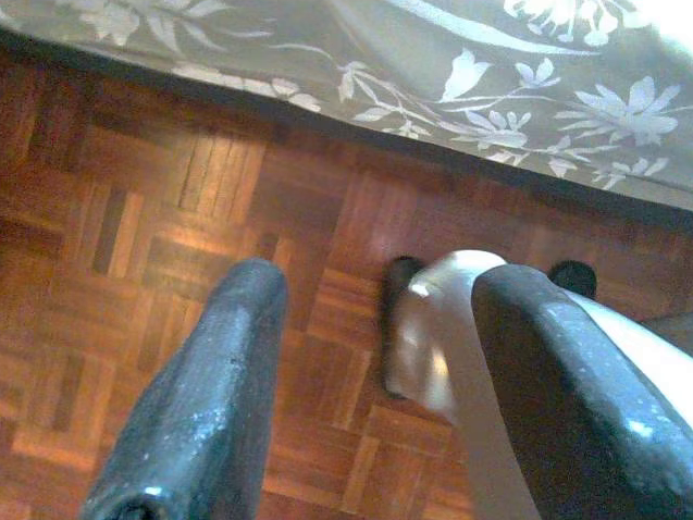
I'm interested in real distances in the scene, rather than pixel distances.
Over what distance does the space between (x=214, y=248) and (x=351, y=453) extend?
14.74 inches

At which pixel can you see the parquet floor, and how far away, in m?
(140, 226), 0.644 m

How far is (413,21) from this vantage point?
0.904ft

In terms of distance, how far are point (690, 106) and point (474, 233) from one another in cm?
37.0

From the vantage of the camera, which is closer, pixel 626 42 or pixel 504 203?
pixel 626 42

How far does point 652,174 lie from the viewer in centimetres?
37.8

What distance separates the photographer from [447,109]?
364 mm

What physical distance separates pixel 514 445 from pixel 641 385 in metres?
0.034

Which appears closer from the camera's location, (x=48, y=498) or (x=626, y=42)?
(x=626, y=42)

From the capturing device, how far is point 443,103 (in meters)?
0.358

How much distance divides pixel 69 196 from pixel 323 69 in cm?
48.2

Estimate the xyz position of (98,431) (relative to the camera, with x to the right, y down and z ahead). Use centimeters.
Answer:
(-37.9, 26.2, 66.6)

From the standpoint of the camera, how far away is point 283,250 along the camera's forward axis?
0.648 meters

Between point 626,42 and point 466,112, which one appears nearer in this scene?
point 626,42

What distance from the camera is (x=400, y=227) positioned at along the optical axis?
645mm

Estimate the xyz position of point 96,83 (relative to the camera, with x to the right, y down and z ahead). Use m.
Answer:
(-0.358, -0.253, 0.622)

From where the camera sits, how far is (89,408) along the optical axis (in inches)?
26.13

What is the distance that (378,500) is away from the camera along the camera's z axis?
26.70 inches
